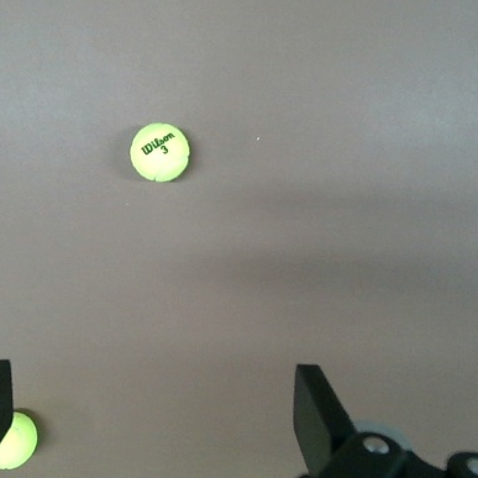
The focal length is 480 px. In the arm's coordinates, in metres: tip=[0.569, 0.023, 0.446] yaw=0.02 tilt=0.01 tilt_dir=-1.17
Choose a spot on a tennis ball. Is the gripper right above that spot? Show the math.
Tennis ball: at (159, 148)
Where the gripper would land: (175, 224)
Error right in the picture ≈ -0.014 m
Error up in the picture ≈ 0.093 m
Picture right, in the arm's axes = (cos(yaw), sin(yaw)) = (cos(0.02), sin(0.02)) = (1.000, 0.020)
Picture up, in the arm's axes = (-sin(yaw), cos(yaw)) = (-0.020, 1.000)
Move = error right × picture right + error up × picture up = -0.014 × (1.000, 0.020) + 0.093 × (-0.020, 1.000) = (-0.016, 0.093) m
Goal = tip + move = (0.569, 0.023) + (-0.016, 0.093) = (0.553, 0.116) m
Length of the move = √((-0.016)² + 0.093²) = 0.094 m
Lined up (within 0.02 m)? 0.094 ≥ 0.02, so no
